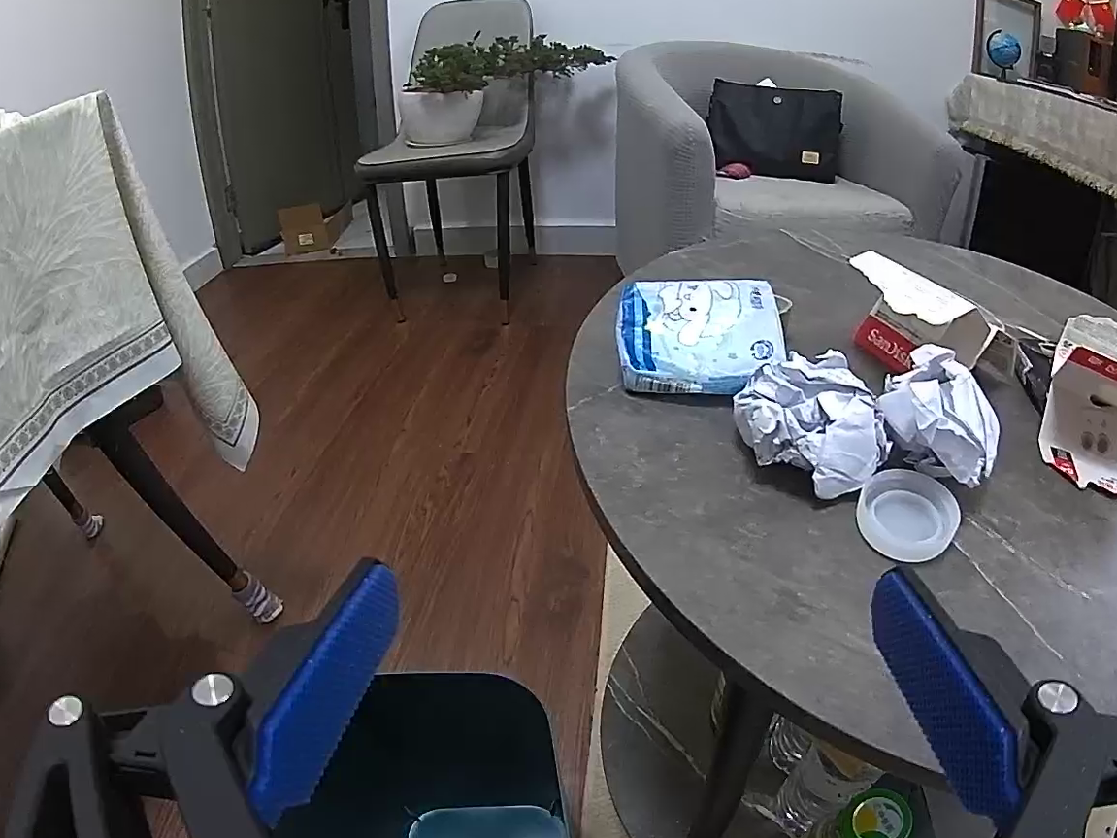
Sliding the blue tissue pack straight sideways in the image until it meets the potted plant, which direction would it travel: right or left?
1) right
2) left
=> 2) left
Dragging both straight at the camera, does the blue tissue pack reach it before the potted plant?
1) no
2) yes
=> 2) yes
